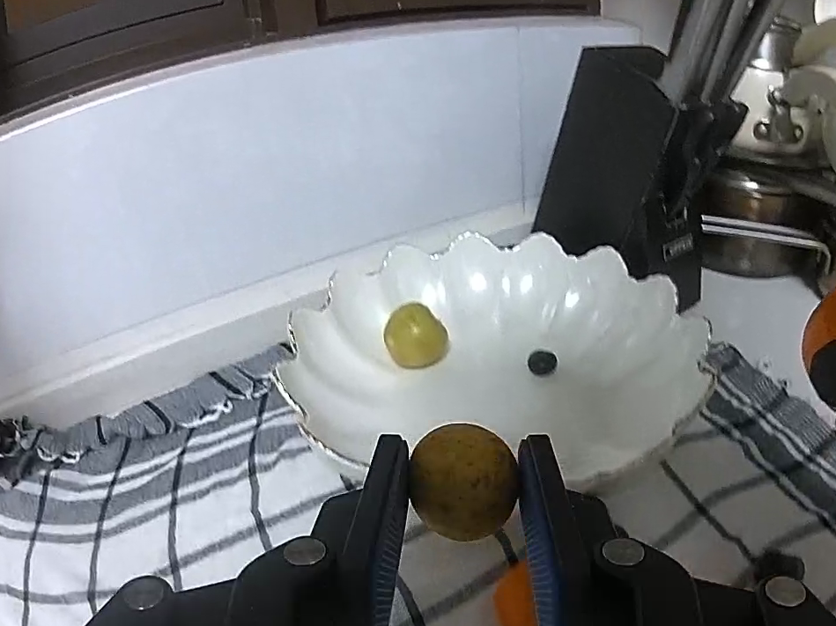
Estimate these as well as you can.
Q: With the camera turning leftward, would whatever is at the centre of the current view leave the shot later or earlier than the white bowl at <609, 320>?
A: later
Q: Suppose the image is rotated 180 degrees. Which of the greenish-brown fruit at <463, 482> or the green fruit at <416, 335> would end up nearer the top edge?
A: the greenish-brown fruit
